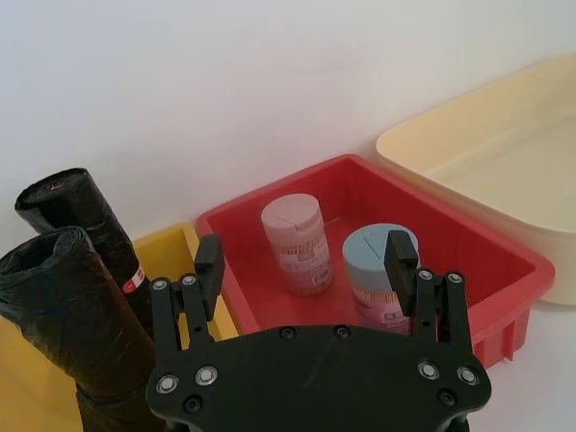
Input: Give the depth of the spot at (x=369, y=46) relative to the camera.
Output: Roughly 0.393 m.
Input: Which has more distance from the camera: the spot at (x=16, y=36) or the spot at (x=7, y=292)?
Output: The farther one is the spot at (x=16, y=36).
Input: Judging by depth only, is the spot at (x=472, y=96) nearer to the viewer than the spot at (x=138, y=239)?
Output: No
Input: What depth would a depth sensor at the camera report for the spot at (x=222, y=415)?
Output: 0.097 m.
Input: How far off is the spot at (x=553, y=338) from whoever took this picture?
Output: It's 0.265 m away.
